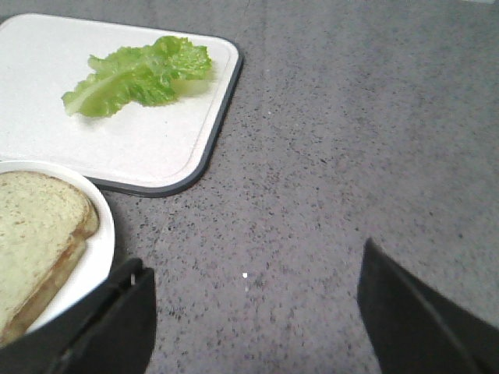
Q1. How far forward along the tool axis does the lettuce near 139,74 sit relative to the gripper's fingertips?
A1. 31.0 cm

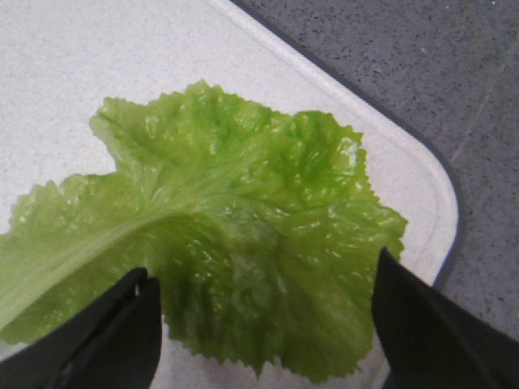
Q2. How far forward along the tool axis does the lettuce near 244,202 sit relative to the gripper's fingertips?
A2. 3.7 cm

